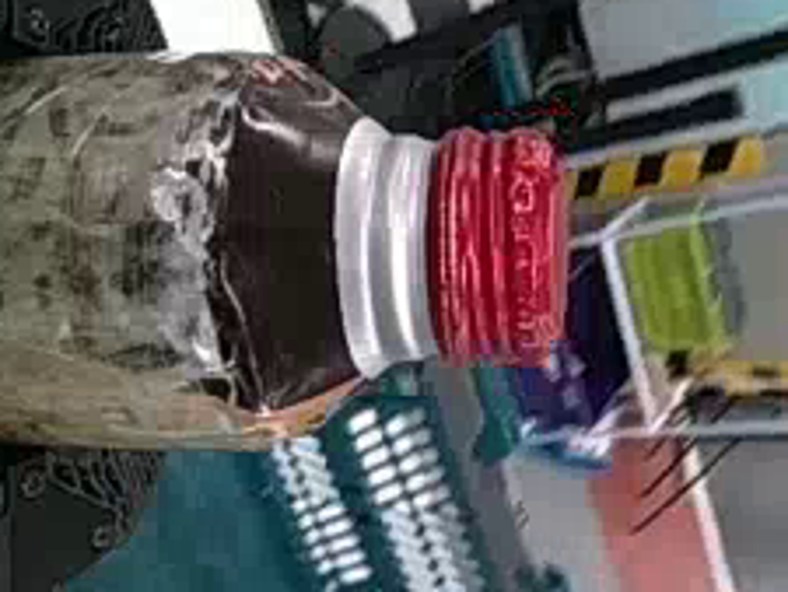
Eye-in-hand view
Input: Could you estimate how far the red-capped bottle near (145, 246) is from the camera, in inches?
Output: 4.5 inches
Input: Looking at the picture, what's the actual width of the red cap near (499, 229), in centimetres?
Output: 2.4 centimetres
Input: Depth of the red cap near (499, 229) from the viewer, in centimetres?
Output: 12.5 centimetres
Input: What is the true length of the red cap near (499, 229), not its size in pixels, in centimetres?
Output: 3.9 centimetres
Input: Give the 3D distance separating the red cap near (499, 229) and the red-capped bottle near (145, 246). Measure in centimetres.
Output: 5.5 centimetres
